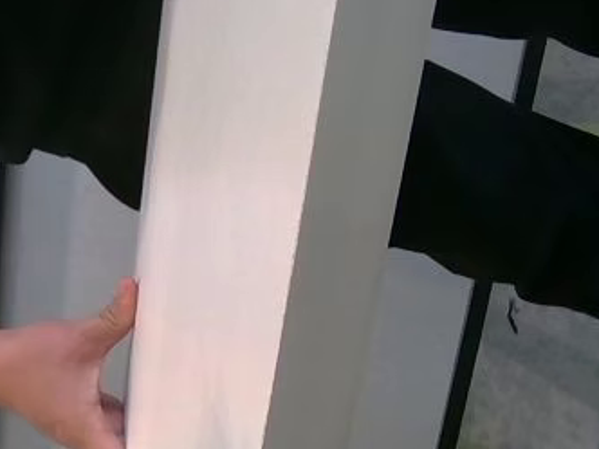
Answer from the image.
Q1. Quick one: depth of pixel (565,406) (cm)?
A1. About 129.1 cm

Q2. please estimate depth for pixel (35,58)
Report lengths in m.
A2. About 0.558 m

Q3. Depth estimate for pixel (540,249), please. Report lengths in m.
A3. About 0.663 m

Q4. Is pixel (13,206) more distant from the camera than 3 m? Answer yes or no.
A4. No

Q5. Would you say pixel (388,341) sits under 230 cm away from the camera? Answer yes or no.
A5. Yes

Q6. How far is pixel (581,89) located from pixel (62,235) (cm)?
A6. About 99.2 cm

